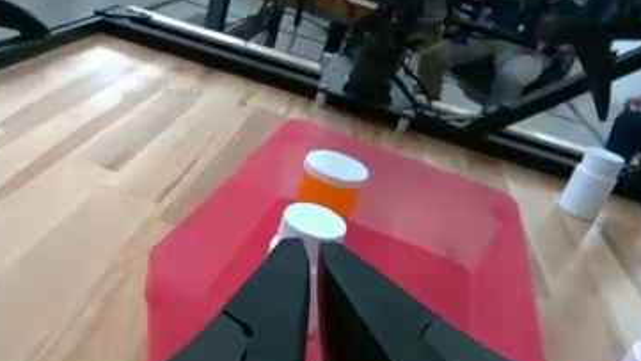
(1) i need the depth for pixel 631,38
Report lengths in meters.
Solution: It's 0.556 m away.
(2) In terms of distance to the camera, which is greater: pixel 36,253 or pixel 371,45?
Solution: Pixel 371,45 is farther.
(3) Does pixel 581,356 fall at a range of less than 0.29 m from the camera? Yes or no?
Solution: No.
(4) What's nearer the camera in this picture, pixel 398,91 or pixel 602,86?
Solution: Pixel 602,86 is closest.
(5) how far away is pixel 36,253 from pixel 581,356
Report lengths in meters.
Solution: Just about 0.363 m.
(6) From where this photo was taken, how far away is pixel 270,335 (meters)?
Solution: Approximately 0.069 m.
(7) Pixel 631,38 from pixel 270,335, distance (meters)?
Solution: I'd say 0.586 m.
(8) Pixel 398,91 and pixel 371,45: distance (meters)?
Solution: Best guess: 0.082 m.
